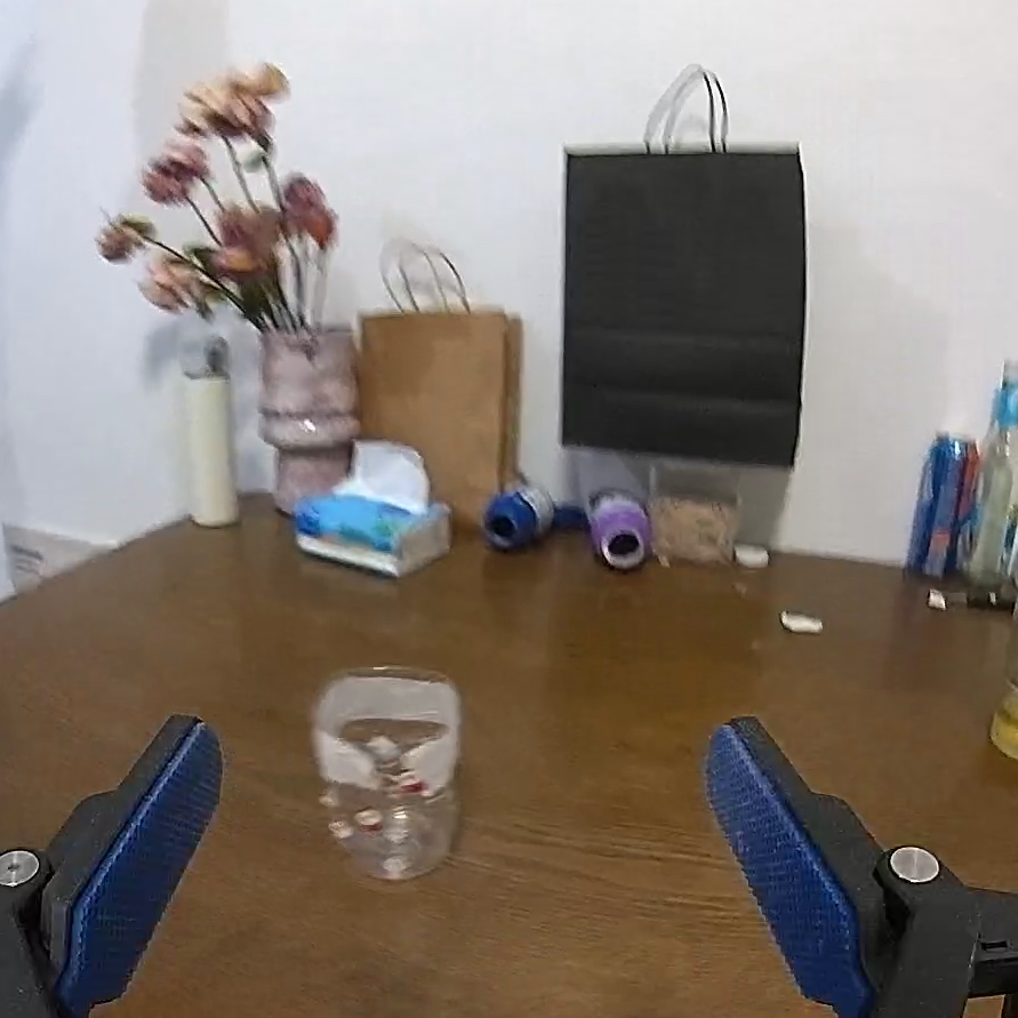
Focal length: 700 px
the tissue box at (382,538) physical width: 7.6 centimeters
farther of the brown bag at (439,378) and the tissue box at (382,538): The brown bag
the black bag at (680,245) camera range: 64.4 centimeters
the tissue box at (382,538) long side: 17.2 centimeters
